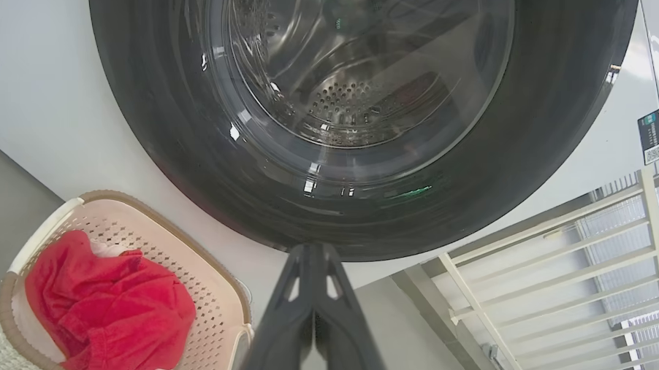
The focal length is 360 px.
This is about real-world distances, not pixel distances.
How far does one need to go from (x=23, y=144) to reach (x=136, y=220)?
0.18 m

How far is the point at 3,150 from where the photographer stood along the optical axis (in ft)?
1.51

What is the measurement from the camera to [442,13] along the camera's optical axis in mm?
373

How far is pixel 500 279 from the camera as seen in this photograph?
1826mm

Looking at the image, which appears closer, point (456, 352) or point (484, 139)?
point (484, 139)

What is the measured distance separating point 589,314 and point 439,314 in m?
0.84

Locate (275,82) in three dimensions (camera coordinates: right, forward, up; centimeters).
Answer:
(-6.3, 43.3, 12.0)

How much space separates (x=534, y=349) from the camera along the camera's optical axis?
204.3cm

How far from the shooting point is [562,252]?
1.68 m

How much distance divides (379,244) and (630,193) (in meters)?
1.58

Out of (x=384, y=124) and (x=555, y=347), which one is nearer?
(x=384, y=124)

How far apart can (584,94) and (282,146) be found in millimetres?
321

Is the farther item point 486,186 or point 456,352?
point 456,352

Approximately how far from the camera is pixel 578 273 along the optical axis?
1.73m

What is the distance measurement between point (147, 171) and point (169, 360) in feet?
0.83

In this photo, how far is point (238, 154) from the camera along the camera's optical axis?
0.42 metres

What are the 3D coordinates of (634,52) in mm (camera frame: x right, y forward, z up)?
(303, 366, 132)

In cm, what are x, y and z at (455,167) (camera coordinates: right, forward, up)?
(14.3, 40.8, 1.8)

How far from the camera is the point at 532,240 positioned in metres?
1.73

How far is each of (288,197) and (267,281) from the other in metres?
0.19

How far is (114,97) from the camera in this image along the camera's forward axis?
0.41 m
